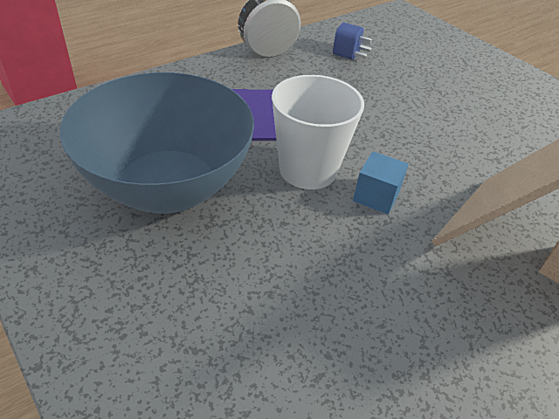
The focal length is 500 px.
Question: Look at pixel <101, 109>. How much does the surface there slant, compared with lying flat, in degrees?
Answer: 69 degrees

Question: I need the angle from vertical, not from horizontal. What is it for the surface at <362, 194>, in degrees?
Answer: 0 degrees

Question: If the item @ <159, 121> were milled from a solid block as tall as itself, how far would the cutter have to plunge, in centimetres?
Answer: 7.4 cm

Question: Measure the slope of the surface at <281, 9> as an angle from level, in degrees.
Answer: 90 degrees

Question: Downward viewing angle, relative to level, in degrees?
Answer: 45 degrees

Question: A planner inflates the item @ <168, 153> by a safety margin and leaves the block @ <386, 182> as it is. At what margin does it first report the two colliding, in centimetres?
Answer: 11.2 cm

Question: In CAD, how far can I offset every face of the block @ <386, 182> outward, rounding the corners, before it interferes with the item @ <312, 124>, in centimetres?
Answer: 2.3 cm

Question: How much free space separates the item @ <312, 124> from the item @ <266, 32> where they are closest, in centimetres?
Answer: 19.8 cm

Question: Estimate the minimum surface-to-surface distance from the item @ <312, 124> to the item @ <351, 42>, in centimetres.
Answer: 22.0 cm

